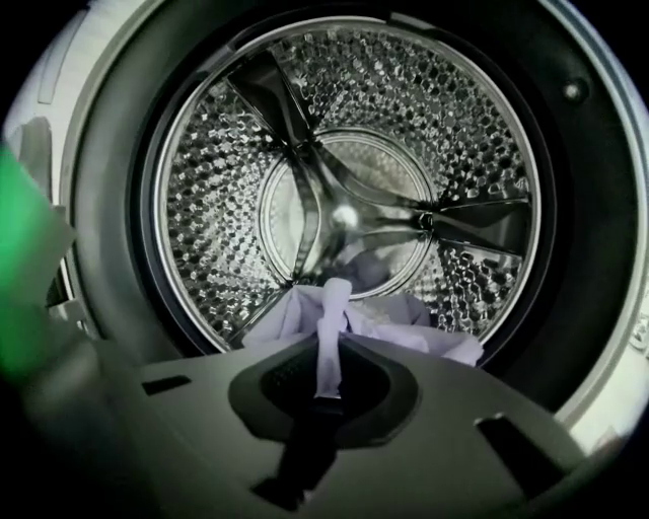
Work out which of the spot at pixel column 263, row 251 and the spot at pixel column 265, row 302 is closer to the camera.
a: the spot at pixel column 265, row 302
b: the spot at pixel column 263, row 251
a
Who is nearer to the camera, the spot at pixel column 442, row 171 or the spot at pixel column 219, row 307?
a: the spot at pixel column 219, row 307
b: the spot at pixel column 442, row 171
a
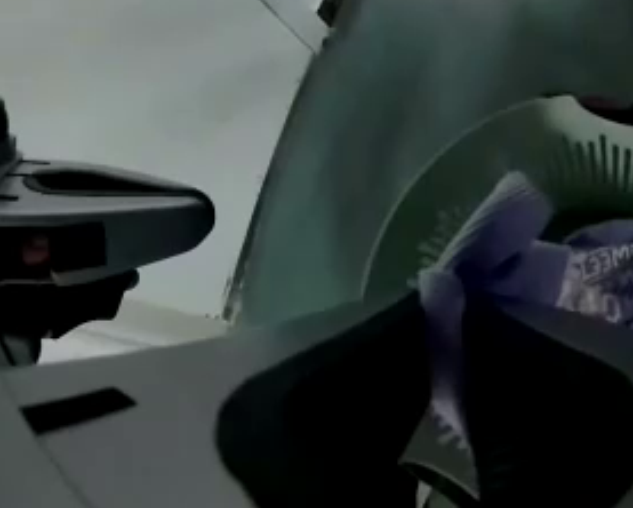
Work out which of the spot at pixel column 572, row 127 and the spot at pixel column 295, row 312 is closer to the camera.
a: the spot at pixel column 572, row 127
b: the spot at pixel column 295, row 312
a
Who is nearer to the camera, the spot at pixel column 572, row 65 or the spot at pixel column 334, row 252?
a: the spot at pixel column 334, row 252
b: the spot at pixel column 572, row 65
b
